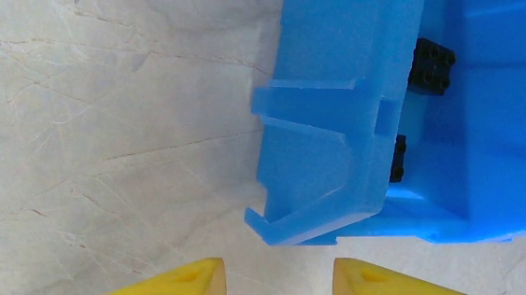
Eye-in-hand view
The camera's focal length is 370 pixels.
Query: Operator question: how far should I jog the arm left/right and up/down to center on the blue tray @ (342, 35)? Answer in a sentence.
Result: Centering the claw on the blue tray @ (342, 35) means moving it 1.0 inches to the right and 1.8 inches up.
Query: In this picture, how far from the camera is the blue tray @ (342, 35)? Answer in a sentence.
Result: The camera sees the blue tray @ (342, 35) at a depth of 5.6 inches.
